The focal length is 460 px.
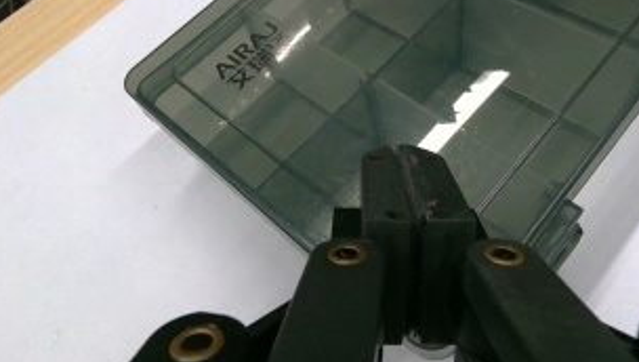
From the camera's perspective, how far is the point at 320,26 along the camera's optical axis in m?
0.210

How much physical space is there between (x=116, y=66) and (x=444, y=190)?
0.663 ft

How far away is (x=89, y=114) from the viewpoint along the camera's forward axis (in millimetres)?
224

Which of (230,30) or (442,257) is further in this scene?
(230,30)

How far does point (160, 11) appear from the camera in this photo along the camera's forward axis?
0.249 metres

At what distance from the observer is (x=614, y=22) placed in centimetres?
16.6

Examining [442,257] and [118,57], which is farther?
[118,57]

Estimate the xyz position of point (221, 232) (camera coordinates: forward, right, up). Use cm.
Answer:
(17.5, -3.6, -1.9)

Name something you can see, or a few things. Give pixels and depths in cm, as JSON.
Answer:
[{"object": "box", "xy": [469, 49], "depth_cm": 16.6}]

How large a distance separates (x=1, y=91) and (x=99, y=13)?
7.3 centimetres

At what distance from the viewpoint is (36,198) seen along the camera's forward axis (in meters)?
0.207

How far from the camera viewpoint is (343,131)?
13.4 cm

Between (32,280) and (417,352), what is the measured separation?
5.87 inches

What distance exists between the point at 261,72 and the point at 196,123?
2.6 cm

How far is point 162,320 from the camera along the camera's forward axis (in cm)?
16.4

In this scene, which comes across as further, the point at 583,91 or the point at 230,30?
the point at 230,30

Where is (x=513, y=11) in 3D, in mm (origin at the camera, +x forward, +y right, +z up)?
(136, 61, 53)

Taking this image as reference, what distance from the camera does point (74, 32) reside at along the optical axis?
296mm
